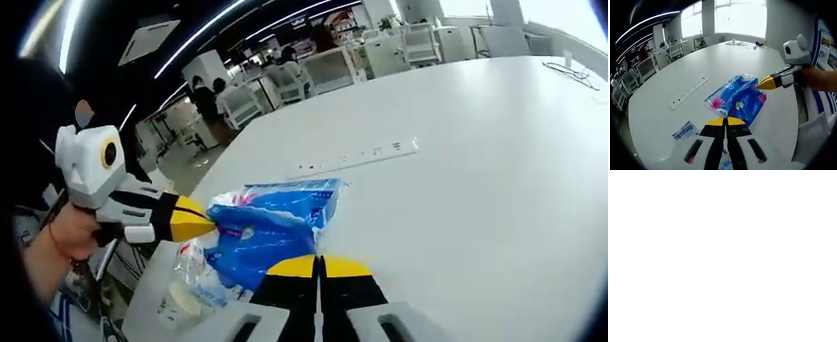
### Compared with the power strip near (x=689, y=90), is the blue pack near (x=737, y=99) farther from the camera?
No

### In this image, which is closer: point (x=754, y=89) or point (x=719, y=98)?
Point (x=719, y=98) is closer.

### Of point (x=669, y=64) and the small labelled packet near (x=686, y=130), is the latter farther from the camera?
No

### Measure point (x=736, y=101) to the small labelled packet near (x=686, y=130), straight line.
It's about 20.9 cm.

